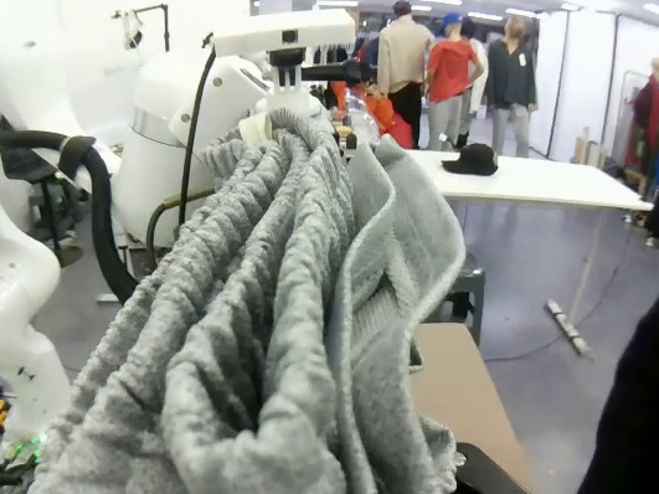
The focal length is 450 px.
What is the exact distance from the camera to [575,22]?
4.595m

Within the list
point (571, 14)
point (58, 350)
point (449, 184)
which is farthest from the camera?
point (571, 14)

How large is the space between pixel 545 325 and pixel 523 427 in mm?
801

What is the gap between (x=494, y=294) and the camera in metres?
2.522

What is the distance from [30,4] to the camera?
2581mm

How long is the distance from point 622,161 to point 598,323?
2.594 meters

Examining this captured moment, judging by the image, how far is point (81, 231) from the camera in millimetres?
3259

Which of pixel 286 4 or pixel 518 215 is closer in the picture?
pixel 518 215

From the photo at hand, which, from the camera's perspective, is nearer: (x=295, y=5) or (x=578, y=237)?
(x=578, y=237)

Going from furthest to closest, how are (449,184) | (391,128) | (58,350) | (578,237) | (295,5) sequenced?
1. (295,5)
2. (391,128)
3. (578,237)
4. (58,350)
5. (449,184)

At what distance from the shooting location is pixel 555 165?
82.21 inches

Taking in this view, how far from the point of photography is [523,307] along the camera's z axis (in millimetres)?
2405

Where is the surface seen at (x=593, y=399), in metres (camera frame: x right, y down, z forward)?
(1.220, 0.676, 1.735)

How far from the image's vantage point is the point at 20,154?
2.481 m

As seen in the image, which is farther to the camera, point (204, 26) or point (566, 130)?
point (566, 130)

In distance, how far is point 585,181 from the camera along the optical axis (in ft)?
6.150

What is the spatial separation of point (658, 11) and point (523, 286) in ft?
13.284

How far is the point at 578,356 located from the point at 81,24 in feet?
13.484

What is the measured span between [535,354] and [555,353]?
0.117 meters

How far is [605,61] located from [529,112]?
1.536 meters

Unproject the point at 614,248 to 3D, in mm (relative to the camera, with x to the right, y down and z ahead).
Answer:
(2294, -23, 3120)

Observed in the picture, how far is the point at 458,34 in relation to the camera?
3422 millimetres

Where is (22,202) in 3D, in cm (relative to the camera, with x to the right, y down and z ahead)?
(-229.4, -37.3, 282.6)
